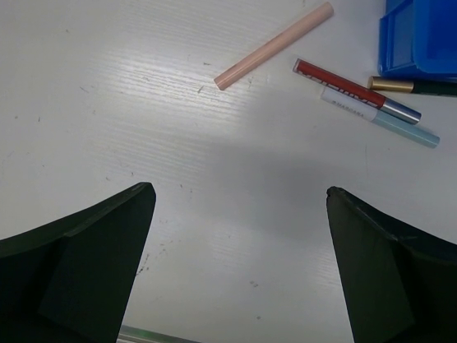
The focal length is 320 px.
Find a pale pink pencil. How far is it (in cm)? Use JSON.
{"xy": [323, 12], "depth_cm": 30.3}
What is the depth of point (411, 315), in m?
0.071
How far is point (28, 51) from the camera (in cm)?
31.3
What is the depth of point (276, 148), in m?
0.324
